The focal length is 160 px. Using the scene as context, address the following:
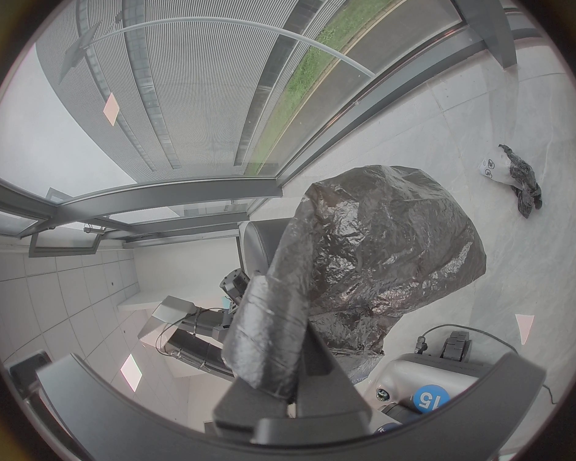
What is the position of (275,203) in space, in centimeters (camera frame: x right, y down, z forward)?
(-11.4, -24.8, 143.0)

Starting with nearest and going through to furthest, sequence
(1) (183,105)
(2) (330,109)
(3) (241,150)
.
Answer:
(1) (183,105) < (2) (330,109) < (3) (241,150)

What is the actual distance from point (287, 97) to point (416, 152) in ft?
1.56

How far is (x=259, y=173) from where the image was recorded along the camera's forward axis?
1.11 meters

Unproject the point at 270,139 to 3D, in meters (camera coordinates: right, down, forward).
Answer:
(-0.085, -0.453, 0.719)

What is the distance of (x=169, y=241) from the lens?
2.60 meters

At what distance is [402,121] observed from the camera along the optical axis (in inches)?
15.38

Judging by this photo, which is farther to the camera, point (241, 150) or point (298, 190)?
point (298, 190)

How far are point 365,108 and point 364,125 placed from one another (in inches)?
2.98

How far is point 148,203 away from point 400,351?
158.0 cm

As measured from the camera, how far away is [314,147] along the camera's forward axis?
76.5 cm

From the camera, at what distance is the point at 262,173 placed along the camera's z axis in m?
1.11

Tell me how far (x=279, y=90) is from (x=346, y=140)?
0.36 meters

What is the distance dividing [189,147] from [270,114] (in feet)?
1.39

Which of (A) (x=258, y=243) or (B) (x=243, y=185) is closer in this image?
(A) (x=258, y=243)

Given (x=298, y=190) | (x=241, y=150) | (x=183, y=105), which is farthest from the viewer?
(x=298, y=190)

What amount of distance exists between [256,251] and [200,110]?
54.3cm

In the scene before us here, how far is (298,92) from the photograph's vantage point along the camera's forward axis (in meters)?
0.44

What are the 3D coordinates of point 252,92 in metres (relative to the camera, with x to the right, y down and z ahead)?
(-0.119, -0.459, 0.416)

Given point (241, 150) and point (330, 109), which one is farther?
point (241, 150)

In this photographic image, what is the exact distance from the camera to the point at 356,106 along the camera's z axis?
48.7 centimetres

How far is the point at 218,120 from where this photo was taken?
0.52m

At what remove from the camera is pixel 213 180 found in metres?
1.07
